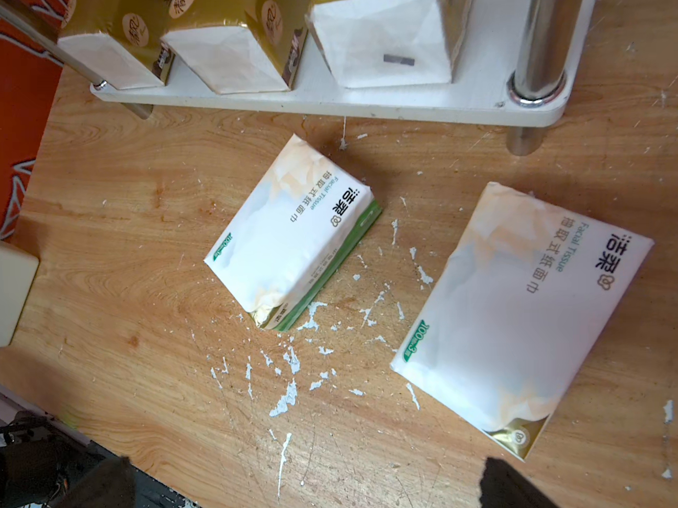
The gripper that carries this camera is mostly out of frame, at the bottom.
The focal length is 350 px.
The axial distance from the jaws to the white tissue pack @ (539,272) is 124 mm.
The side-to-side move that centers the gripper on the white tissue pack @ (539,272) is 132 mm to the right.
